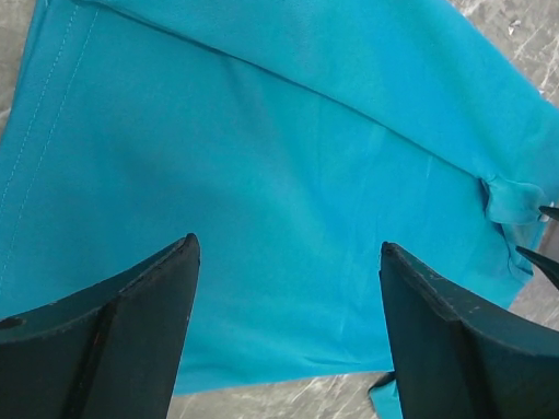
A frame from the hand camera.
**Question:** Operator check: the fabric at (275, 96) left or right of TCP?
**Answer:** left

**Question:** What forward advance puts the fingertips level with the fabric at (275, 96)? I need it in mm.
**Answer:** 132 mm

